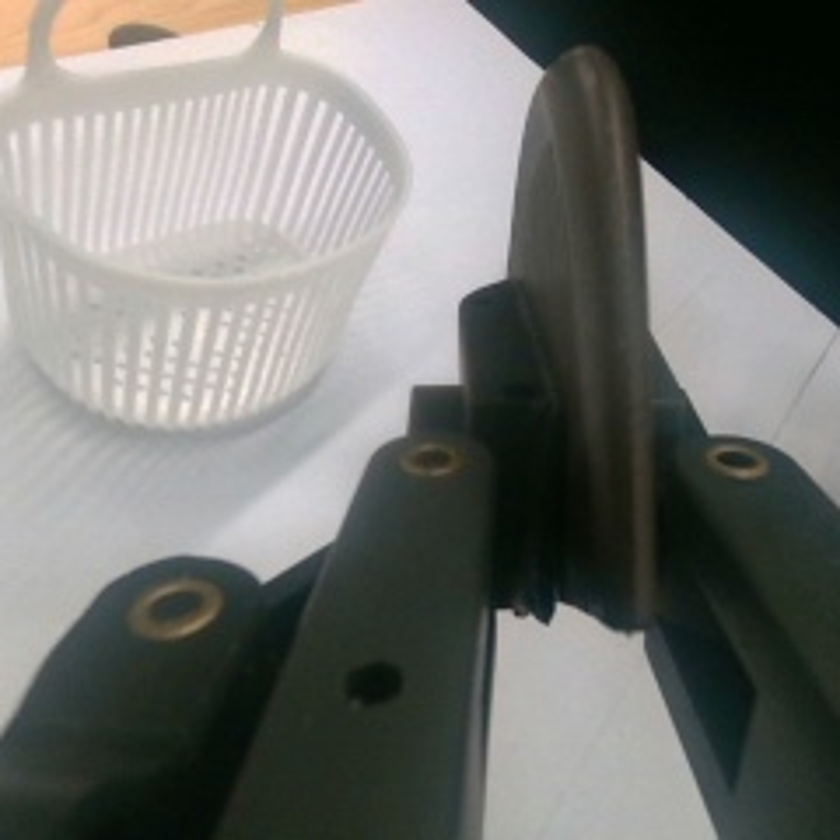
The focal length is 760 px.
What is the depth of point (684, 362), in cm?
44.6
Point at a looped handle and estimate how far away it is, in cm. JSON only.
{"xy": [43, 68], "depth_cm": 22.0}
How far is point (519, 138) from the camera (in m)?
0.504
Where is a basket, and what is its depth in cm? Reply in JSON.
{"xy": [197, 183], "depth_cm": 30.6}
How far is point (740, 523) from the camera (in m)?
0.071
